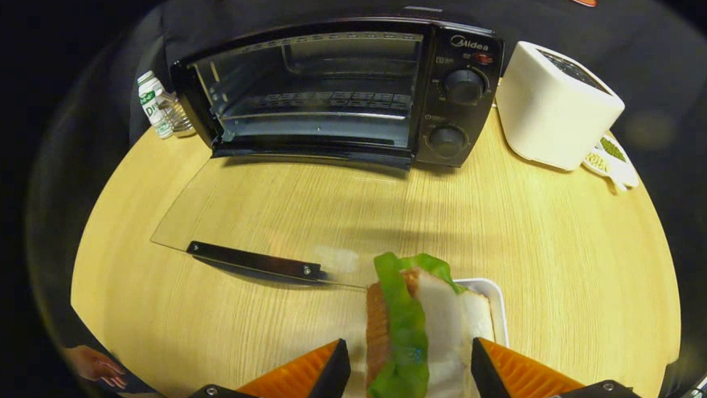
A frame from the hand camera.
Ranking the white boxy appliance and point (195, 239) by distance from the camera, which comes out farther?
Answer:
Point (195, 239)
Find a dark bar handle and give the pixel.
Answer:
(254, 260)
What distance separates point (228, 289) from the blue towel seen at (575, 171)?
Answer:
Not in this picture
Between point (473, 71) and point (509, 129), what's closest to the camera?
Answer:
Point (473, 71)
